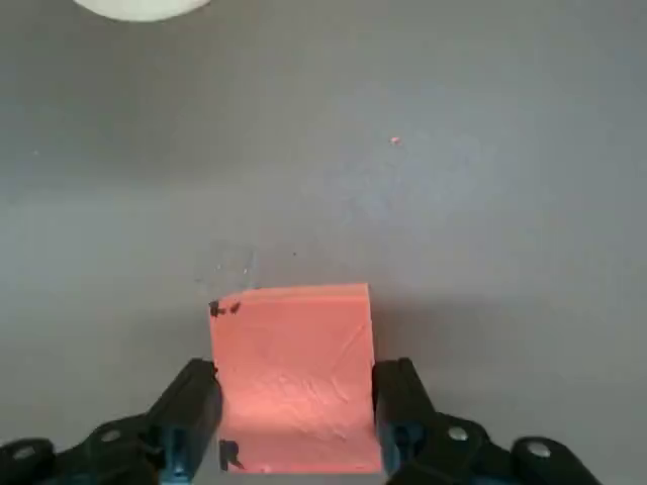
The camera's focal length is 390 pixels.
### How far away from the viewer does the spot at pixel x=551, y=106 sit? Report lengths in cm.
18.4 centimetres

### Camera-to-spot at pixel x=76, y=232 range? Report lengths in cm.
21.3 centimetres

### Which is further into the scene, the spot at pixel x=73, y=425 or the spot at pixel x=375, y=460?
the spot at pixel x=73, y=425

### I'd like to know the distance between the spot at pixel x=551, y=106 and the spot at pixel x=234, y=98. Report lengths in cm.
15.7 centimetres

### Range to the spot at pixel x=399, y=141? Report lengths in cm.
19.3 centimetres

